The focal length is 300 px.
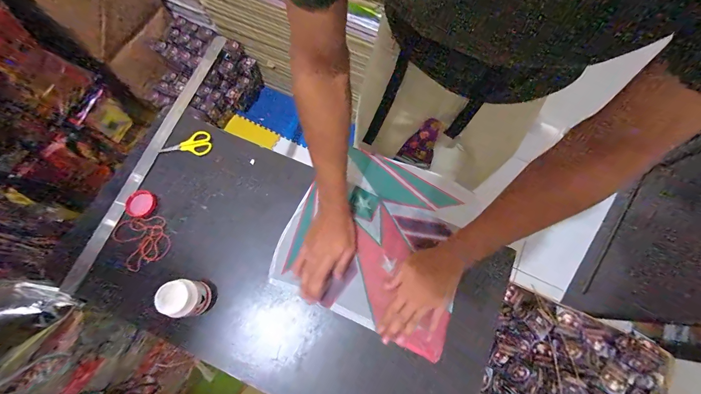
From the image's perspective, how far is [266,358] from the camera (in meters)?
0.519

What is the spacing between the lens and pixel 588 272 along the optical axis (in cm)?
120.8

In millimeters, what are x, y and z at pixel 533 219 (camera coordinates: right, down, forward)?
(295, 36, 491)

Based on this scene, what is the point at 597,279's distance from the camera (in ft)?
3.822

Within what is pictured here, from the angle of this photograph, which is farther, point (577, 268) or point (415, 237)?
point (577, 268)

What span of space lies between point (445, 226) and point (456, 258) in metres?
0.063

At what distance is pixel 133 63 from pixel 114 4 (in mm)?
224

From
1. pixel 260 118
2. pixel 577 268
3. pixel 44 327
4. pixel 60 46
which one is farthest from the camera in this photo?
pixel 260 118

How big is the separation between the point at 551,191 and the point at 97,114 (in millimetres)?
1488

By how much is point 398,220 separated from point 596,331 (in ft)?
2.407

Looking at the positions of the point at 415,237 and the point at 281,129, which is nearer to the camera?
the point at 415,237

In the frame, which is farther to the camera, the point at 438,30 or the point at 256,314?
the point at 256,314

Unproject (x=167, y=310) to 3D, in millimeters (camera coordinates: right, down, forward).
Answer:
(-277, 172, 459)

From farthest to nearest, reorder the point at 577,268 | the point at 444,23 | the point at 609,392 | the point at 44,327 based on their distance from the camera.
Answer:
the point at 577,268
the point at 609,392
the point at 44,327
the point at 444,23

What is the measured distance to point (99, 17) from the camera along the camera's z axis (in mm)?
1199

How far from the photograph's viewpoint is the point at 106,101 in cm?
120.0

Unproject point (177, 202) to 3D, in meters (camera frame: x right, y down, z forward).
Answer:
(-0.351, 0.011, 0.615)

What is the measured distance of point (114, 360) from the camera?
686mm

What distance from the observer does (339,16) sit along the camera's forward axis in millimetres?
355

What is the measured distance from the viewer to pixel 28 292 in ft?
1.732

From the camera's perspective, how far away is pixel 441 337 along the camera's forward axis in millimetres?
526

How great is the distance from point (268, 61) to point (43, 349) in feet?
4.258

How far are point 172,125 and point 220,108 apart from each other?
2.554 feet
